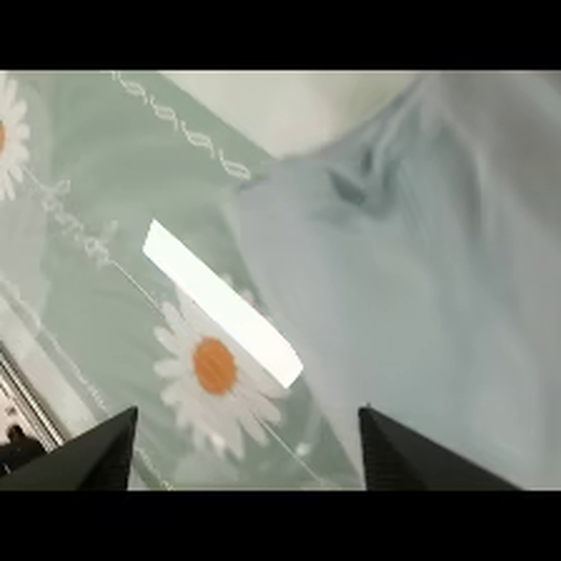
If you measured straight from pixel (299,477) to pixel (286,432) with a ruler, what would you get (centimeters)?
Looks like 2.8 cm.

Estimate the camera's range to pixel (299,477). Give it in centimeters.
Approximately 34.5 cm.

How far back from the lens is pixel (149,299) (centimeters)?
About 41.4 cm.

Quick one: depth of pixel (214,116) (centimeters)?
It's 34.0 cm away.

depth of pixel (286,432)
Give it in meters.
That's 0.345 m.

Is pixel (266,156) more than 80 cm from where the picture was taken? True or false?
false

